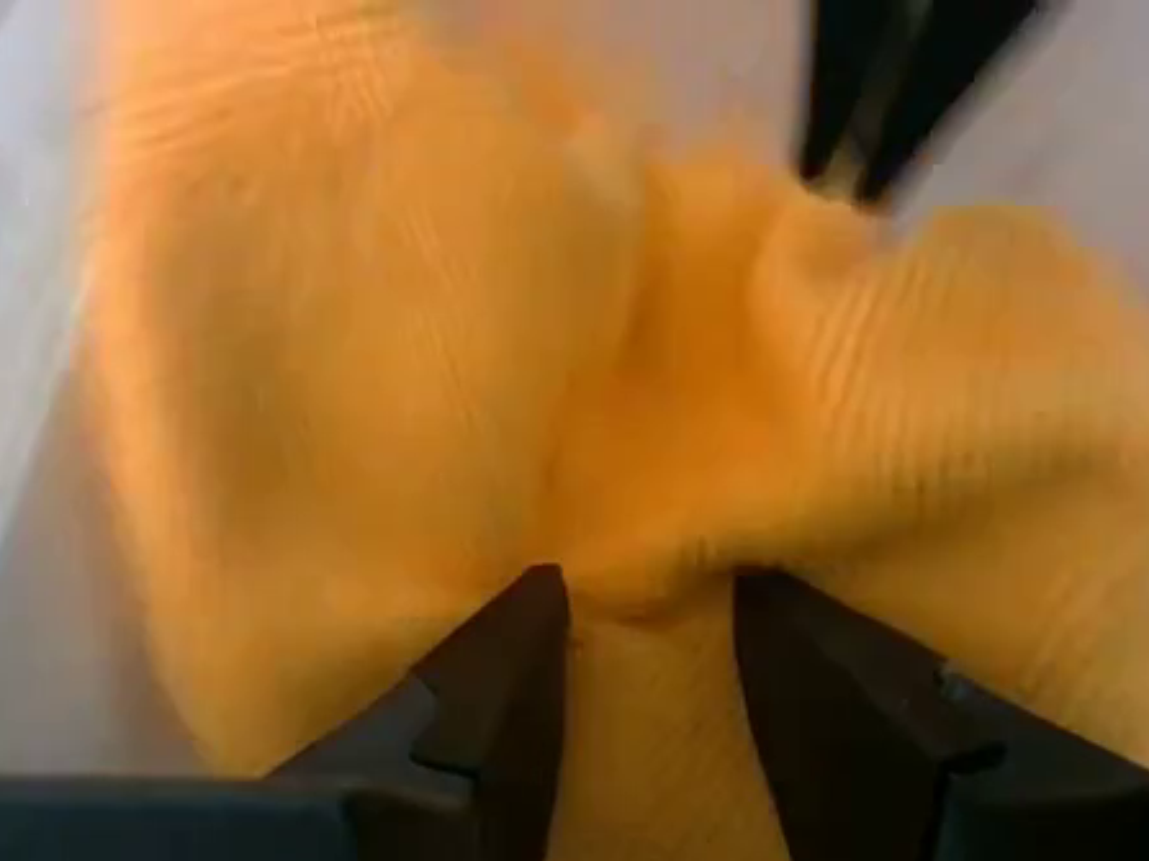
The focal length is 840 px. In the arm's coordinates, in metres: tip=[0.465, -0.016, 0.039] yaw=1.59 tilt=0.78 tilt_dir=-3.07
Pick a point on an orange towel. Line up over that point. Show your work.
Orange towel: pixel (638, 525)
Where the gripper would land: (646, 616)
Error right in the picture ≈ -0.001 m
Error up in the picture ≈ 0.011 m
Picture right, in the arm's axes = (cos(yaw), sin(yaw)) = (cos(1.59), sin(1.59)) = (-0.019, 1.000)
Picture up, in the arm's axes = (-sin(yaw), cos(yaw)) = (-1.000, -0.019)
Move = error right × picture right + error up × picture up = -0.001 × (-0.019, 1.000) + 0.011 × (-1.000, -0.019) = (-0.011, -0.001) m
Target = tip + move = (0.465, -0.016) + (-0.011, -0.001) = (0.454, -0.017) m
Distance to move = √((-0.011)² + (-0.001)²) = 0.011 m
Already lined up (within 0.02 m)? 0.011 < 0.02, so yes
